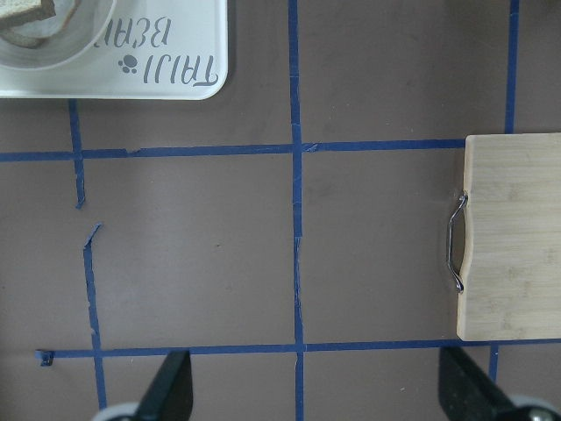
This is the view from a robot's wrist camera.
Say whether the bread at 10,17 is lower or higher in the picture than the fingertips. higher
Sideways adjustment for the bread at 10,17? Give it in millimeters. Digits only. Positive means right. -275
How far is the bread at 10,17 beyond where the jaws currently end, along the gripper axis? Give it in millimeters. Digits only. 255
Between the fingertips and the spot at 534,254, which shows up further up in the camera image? the spot at 534,254
